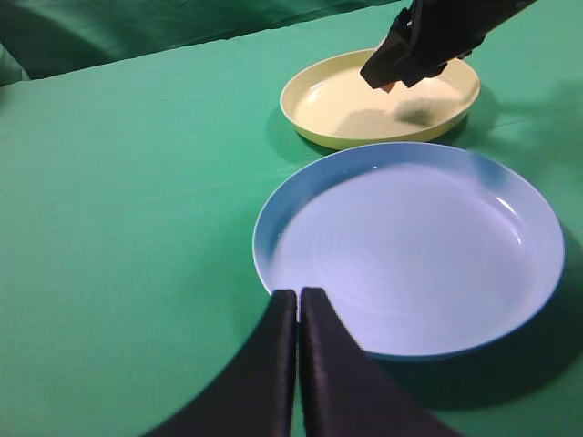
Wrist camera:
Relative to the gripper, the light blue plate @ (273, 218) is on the left.
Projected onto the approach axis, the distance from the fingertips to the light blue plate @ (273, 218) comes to 21cm.
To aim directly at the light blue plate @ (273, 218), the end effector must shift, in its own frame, down.
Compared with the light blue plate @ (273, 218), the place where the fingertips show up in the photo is lower.
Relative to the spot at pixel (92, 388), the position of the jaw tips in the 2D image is higher.
